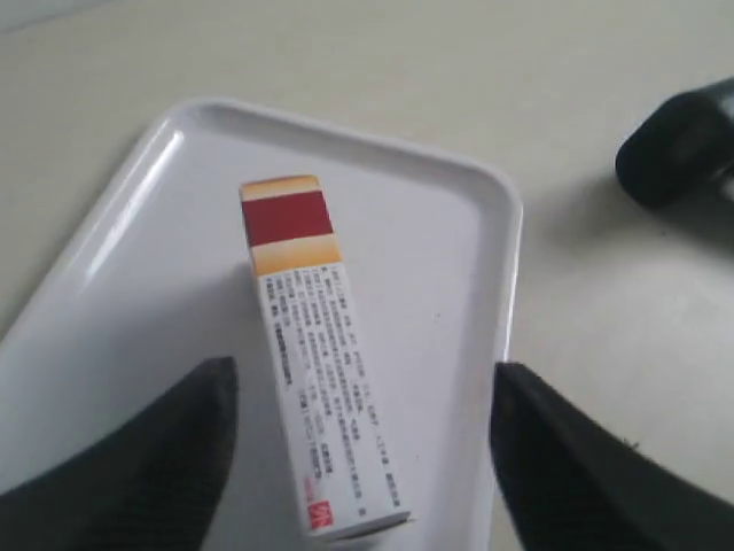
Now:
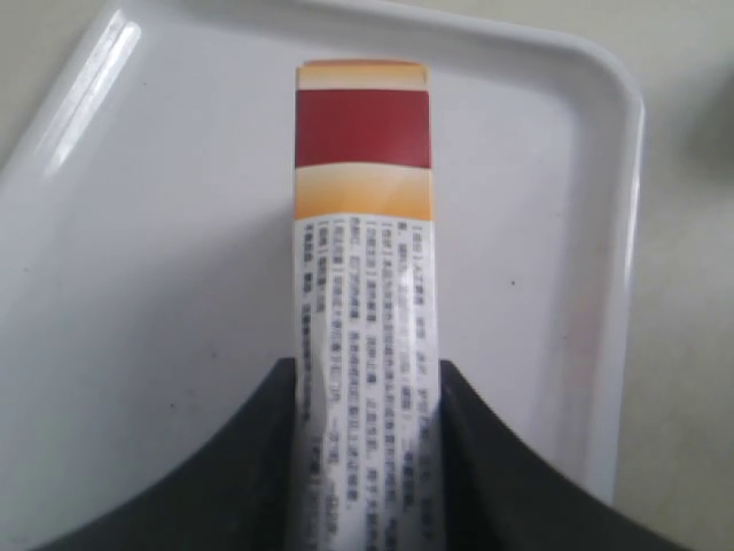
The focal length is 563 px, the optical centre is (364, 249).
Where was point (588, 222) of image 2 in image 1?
[486, 279]
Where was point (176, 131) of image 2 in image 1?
[203, 211]
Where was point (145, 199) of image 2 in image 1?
[180, 257]
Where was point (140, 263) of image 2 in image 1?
[177, 301]
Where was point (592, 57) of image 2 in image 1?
[488, 174]
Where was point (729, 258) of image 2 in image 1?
[576, 304]
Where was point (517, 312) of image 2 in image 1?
[441, 337]
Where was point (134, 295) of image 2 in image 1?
[173, 323]
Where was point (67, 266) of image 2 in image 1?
[123, 302]
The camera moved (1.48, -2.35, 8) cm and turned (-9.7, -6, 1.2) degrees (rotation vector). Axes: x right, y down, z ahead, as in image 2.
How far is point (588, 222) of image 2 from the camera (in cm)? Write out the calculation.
Same point in image 1: (486, 279)
Lens distortion: small
Without the rotation = (486, 279) rotated by (9.7, 6, -1.2) degrees = (550, 179)
Parallax in y = 179 - 222 = -43 px
Pixels from centre = 179 - 249 = -70 px
Depth = (focal length * move down - pixels from centre * move ahead) / parallax = (563 * (-2.35) - (-70) * 8) / (-43) = (-1323.05 - (-560)) / (-43) = -763.05 / (-43) = 17.7 cm
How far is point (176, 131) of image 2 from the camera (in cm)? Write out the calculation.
Same point in image 1: (203, 211)
Lens distortion: small
Without the rotation = (203, 211) rotated by (9.7, 6, -1.2) degrees = (260, 118)
Parallax in x = 260 - 176 = 84 px
Pixels from centre = 260 - 364 = -104 px
Depth = (focal length * move right - pixels from centre * move ahead) / parallax = (563 * 1.48 - (-104) * 8) / 84 = (833.24 - (-832)) / 84 = 1665.24 / 84 = 19.8 cm
